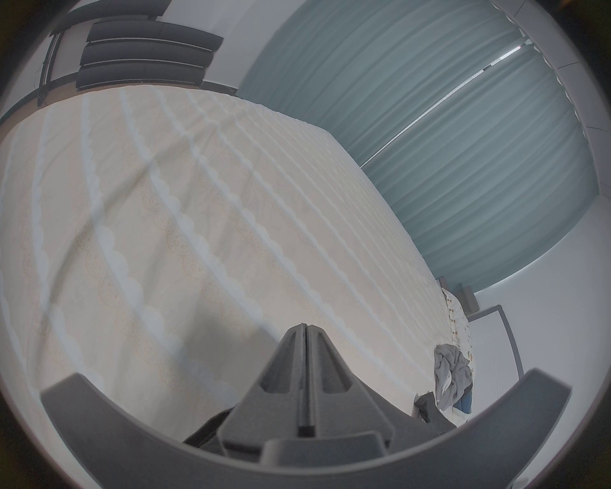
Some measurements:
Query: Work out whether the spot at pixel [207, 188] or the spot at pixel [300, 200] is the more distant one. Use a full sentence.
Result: From the camera's viewpoint, the farther of the spot at pixel [207, 188] and the spot at pixel [300, 200] is the spot at pixel [300, 200].
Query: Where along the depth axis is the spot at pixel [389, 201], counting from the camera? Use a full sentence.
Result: Seen from the camera, the spot at pixel [389, 201] lies at a depth of 131.0cm.
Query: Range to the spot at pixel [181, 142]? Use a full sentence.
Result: The distance from the camera to the spot at pixel [181, 142] is 18.5cm.
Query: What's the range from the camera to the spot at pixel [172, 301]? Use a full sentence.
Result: Along the camera's viewing axis, the spot at pixel [172, 301] is 11.3cm out.
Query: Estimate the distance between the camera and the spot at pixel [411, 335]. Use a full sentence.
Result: The range from the camera to the spot at pixel [411, 335] is 36.1cm.
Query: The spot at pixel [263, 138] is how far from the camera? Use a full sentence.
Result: The distance from the camera to the spot at pixel [263, 138] comes out to 34.6cm.
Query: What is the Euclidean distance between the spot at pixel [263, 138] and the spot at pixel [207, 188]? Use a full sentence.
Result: The vector from the spot at pixel [263, 138] to the spot at pixel [207, 188] has a length of 24.3cm.
